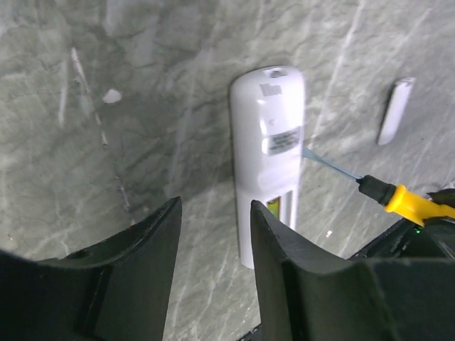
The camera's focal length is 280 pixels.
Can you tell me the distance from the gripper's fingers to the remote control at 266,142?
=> Roughly 4.3 cm.
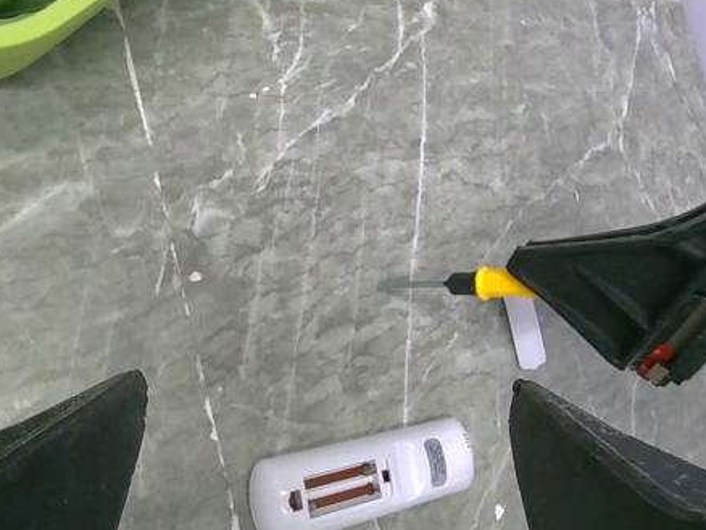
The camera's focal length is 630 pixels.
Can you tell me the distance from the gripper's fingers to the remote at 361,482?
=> Roughly 20.9 cm.
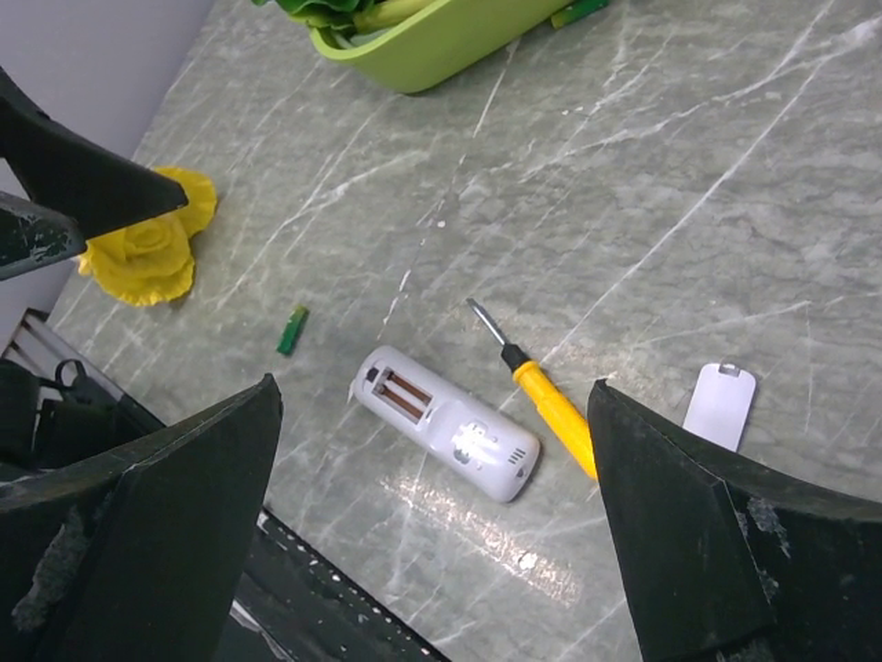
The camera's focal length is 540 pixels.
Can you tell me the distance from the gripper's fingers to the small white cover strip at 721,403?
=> Roughly 19.9 cm.
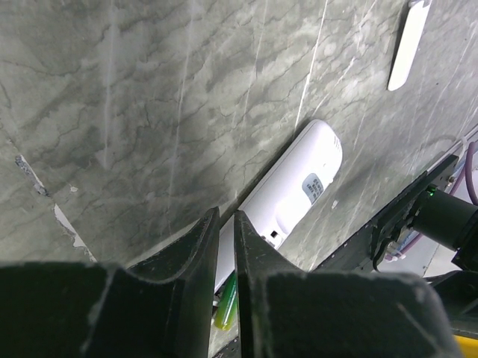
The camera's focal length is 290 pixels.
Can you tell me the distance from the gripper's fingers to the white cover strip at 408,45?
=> Roughly 17.4 cm.
